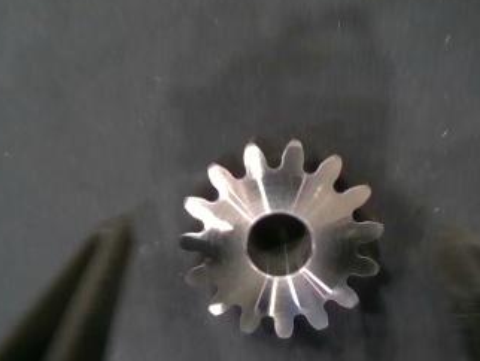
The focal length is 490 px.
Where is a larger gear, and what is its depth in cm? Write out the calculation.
Location: (252, 267)
Edges: (185, 245), (382, 232)
Apparent size = sqrt((382 - 185)^2 + (245 - 232)^2) = 197 px
Actual size ≈ 4.6 cm
Depth = focal length * actual size / apparent size = 490 * 4.6 / 197 = 11.4 cm
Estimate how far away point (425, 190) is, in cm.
14.2
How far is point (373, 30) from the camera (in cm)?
13.1
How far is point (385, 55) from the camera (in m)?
0.133
